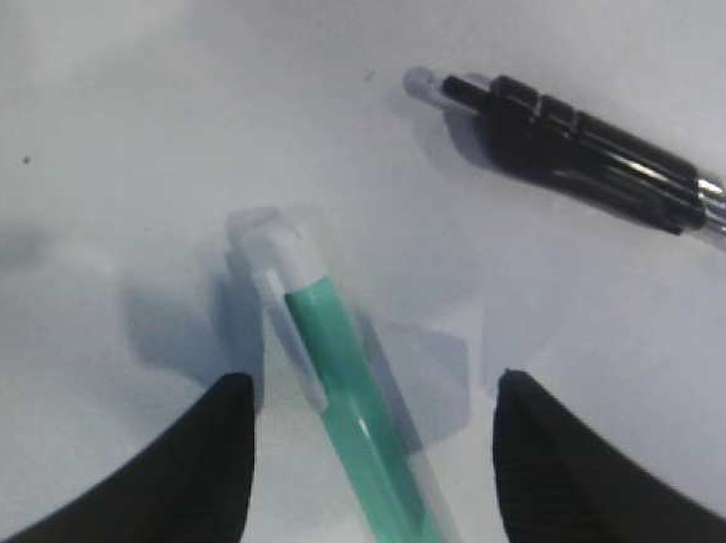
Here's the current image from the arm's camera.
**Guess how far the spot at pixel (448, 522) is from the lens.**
approximately 0.14 meters

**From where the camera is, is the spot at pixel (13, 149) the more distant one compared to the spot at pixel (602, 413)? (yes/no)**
no

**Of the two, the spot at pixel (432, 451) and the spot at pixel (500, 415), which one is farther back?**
the spot at pixel (432, 451)

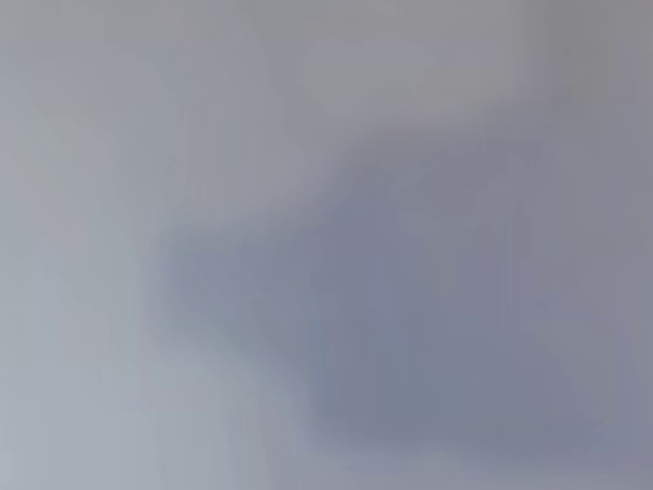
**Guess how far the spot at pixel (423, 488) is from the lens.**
approximately 0.25 meters

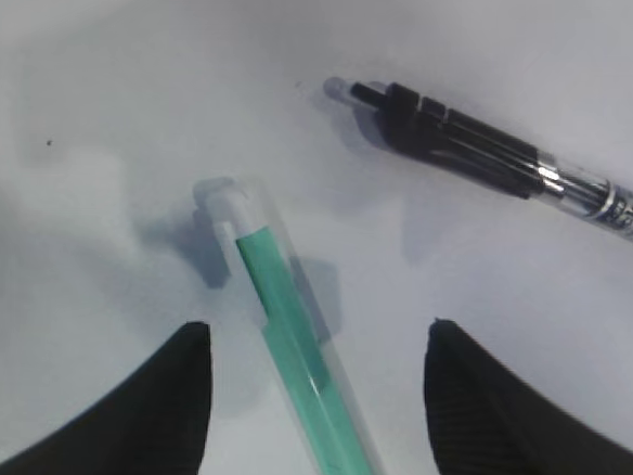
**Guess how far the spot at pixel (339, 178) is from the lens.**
approximately 0.15 meters

